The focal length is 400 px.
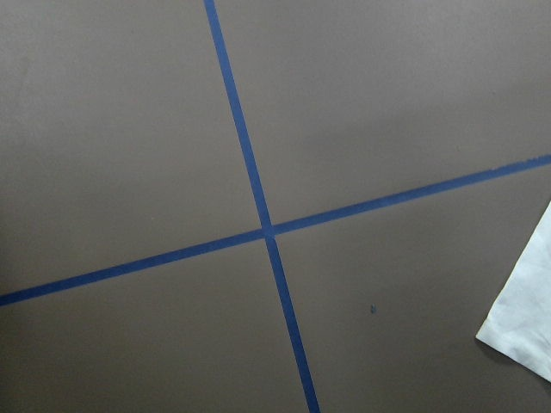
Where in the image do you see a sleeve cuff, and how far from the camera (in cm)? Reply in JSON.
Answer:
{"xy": [524, 317], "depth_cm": 38.6}

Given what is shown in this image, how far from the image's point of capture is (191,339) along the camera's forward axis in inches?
14.80

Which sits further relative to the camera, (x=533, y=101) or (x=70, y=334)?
(x=533, y=101)

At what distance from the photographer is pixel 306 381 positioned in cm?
37.7

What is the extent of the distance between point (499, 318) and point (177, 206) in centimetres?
32.8

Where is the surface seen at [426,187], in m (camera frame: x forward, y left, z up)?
(0.393, -0.148, 0.021)

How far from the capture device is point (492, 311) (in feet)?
1.27

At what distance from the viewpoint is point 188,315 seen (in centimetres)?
37.7

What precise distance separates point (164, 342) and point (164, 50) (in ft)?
0.92

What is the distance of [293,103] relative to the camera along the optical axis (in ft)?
1.29

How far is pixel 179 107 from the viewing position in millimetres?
387

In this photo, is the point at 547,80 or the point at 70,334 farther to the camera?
the point at 547,80

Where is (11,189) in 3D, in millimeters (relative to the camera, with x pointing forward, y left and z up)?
(377, 249, 18)

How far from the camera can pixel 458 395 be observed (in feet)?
1.25

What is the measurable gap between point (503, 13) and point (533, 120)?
11.5 centimetres

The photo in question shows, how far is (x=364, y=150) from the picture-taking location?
0.39 meters

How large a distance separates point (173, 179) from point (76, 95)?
124mm
